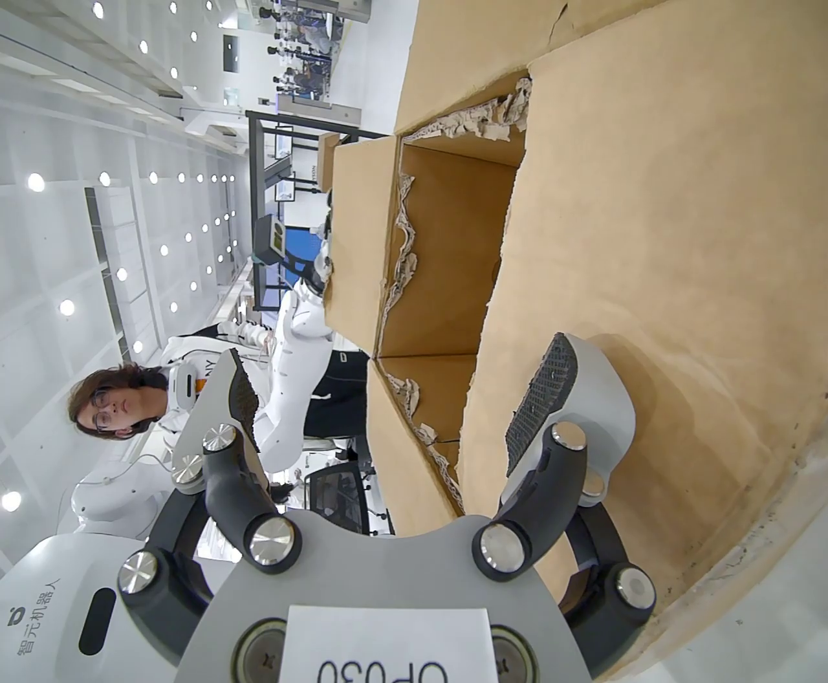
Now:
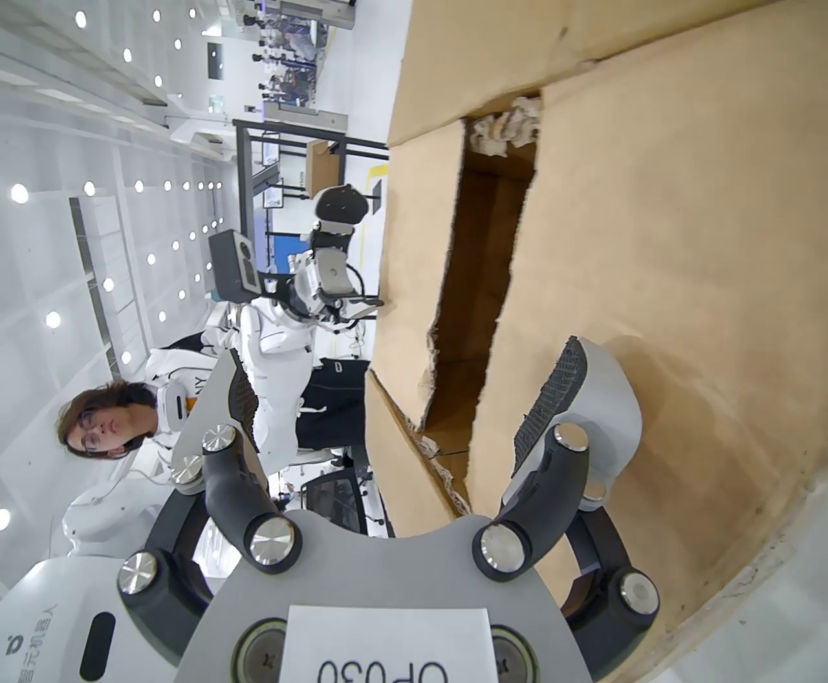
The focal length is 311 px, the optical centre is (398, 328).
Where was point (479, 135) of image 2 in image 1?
[484, 119]
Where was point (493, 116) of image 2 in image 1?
[497, 99]
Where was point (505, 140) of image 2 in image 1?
[509, 124]
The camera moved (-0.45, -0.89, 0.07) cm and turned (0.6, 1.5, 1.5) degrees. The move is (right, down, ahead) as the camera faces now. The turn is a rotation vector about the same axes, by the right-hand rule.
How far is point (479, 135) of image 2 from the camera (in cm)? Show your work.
Match in image 1: (484, 119)
Lens distortion: too large to triangulate
Estimated depth ≈ 17.1 cm
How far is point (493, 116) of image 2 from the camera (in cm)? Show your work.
Match in image 1: (497, 99)
Lens distortion: too large to triangulate
Estimated depth ≈ 15.5 cm
